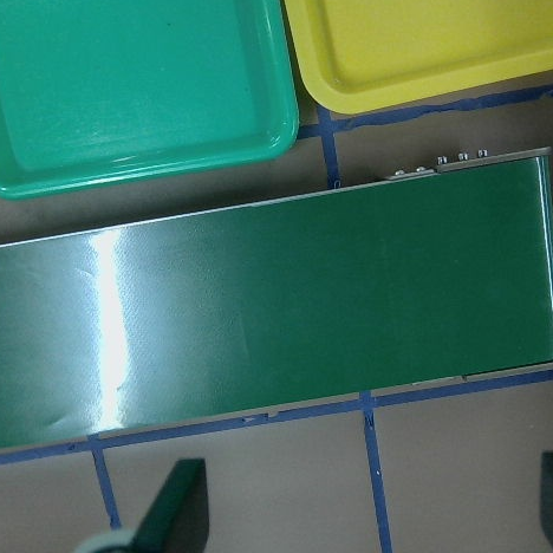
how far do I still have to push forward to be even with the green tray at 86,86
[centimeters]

approximately 29 cm

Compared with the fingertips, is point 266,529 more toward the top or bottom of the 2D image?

bottom

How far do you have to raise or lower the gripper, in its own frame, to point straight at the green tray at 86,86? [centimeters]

up 17 cm

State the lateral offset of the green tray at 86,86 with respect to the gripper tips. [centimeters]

left 20 cm

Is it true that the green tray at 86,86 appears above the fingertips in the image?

yes

